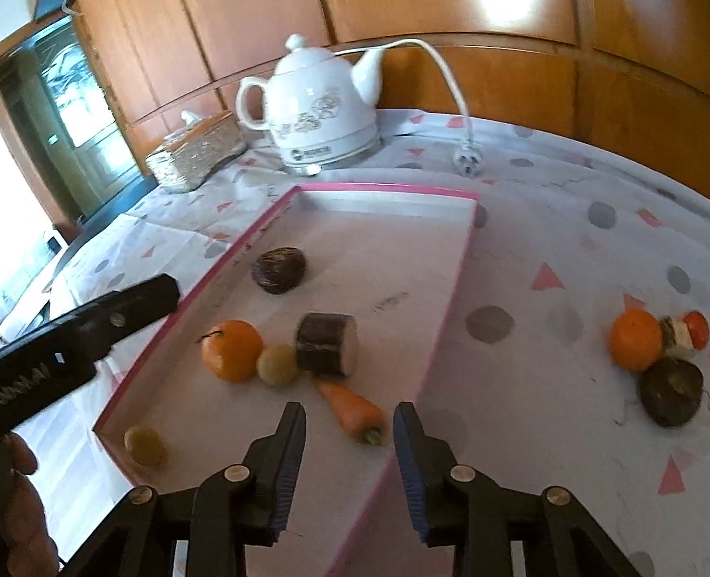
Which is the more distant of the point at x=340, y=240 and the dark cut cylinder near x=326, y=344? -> the point at x=340, y=240
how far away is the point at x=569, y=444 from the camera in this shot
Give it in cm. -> 13 cm
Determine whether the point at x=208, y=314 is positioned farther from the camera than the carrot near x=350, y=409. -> yes
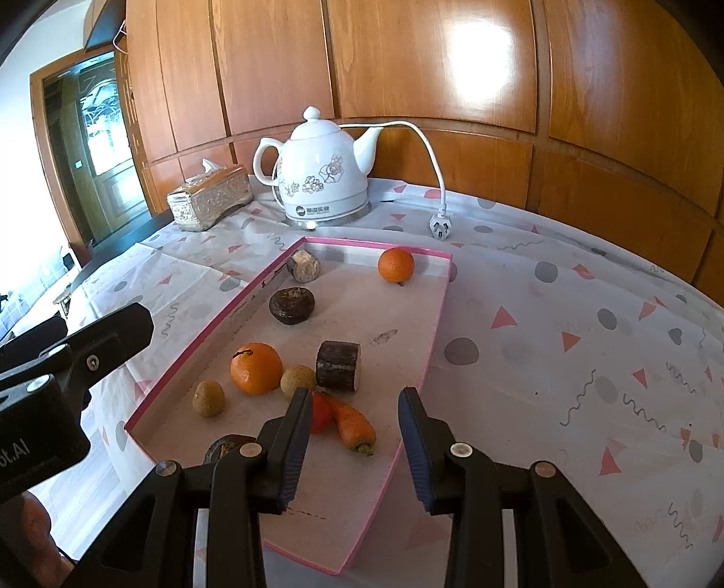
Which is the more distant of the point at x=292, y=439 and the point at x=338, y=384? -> the point at x=338, y=384
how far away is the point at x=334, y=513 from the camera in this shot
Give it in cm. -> 13 cm
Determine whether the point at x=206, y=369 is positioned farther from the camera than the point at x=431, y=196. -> no
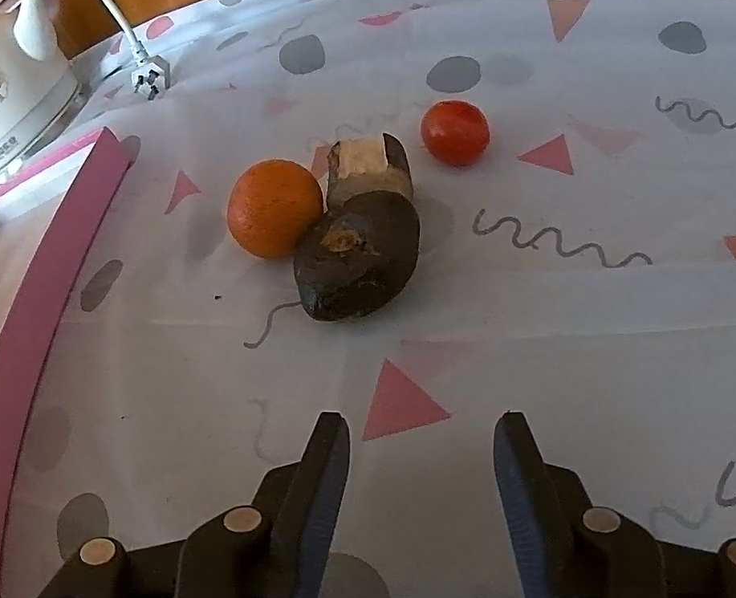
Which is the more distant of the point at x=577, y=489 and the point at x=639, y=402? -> the point at x=639, y=402
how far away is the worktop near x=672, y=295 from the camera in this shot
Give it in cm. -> 14 cm
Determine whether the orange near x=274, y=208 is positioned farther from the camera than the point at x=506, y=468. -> yes
